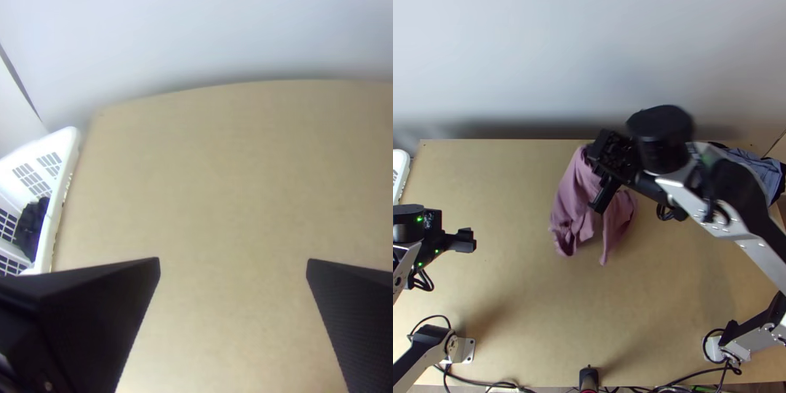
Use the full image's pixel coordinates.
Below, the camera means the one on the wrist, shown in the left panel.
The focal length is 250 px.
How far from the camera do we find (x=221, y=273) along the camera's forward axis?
0.940 feet

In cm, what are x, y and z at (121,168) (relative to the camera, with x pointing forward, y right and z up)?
(41.2, -12.9, 4.7)

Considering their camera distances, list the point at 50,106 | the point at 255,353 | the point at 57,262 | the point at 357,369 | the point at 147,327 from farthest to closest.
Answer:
the point at 50,106, the point at 57,262, the point at 147,327, the point at 255,353, the point at 357,369

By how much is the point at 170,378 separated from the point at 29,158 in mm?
591

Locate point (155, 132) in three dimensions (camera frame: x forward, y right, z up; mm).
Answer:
(442, -76, 116)

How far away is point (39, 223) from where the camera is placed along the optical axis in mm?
623

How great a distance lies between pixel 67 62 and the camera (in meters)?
0.62

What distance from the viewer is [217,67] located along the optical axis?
63.8 cm

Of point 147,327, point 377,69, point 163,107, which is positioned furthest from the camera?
point 377,69

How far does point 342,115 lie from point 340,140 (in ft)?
0.23

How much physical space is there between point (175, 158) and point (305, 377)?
1.167 feet

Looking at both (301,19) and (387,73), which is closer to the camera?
(301,19)

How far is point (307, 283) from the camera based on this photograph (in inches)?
10.08

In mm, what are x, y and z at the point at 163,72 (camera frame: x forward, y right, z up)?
(663, -105, 355)

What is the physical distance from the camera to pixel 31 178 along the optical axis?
598 mm

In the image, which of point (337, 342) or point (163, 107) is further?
point (163, 107)

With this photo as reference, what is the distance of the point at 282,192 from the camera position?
0.33 meters

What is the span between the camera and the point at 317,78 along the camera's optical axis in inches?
24.40

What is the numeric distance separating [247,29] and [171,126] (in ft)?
1.18

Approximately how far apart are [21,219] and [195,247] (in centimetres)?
62.1

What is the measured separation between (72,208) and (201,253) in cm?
23.8

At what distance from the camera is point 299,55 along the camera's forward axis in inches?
22.53

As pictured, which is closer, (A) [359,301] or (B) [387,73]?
(A) [359,301]
